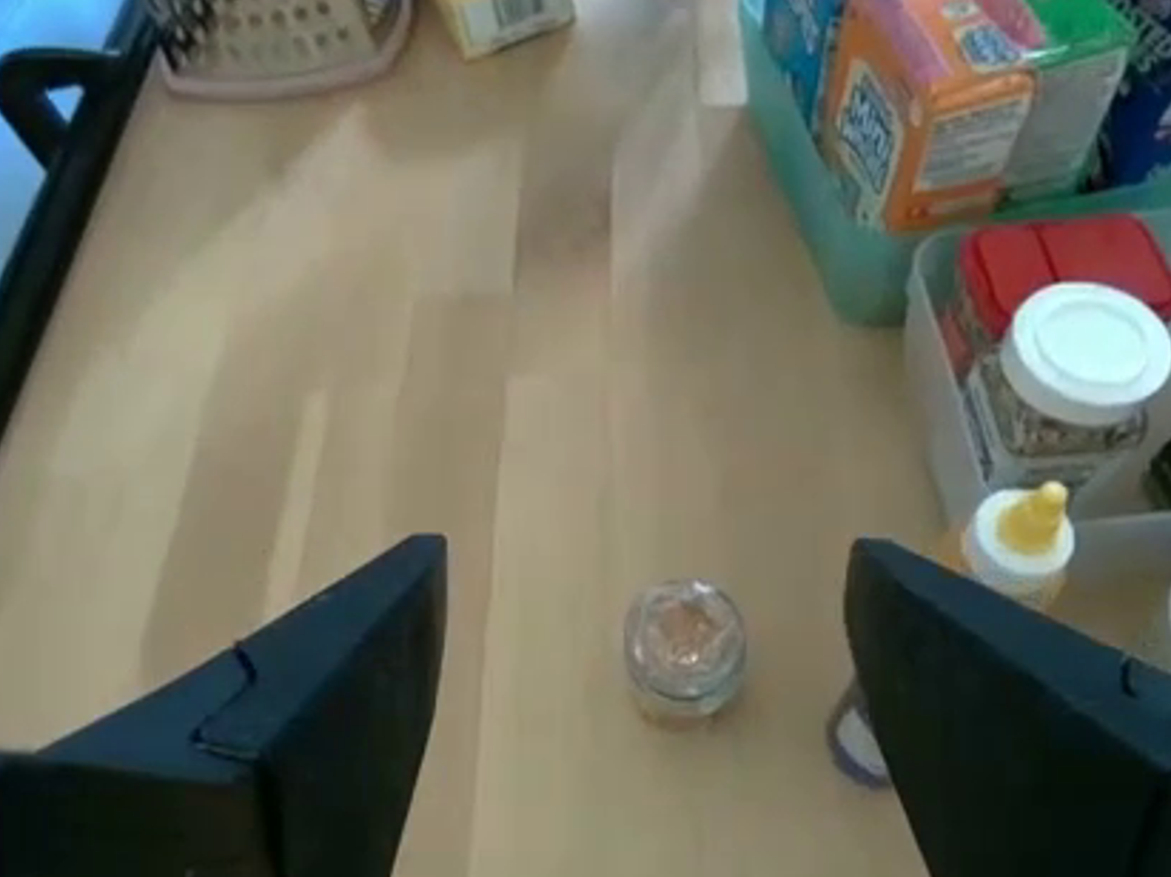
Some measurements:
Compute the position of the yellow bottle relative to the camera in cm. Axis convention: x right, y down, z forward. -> (12.6, 3.7, 25.6)
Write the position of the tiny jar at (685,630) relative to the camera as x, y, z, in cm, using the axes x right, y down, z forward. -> (4.0, 6.8, 29.3)
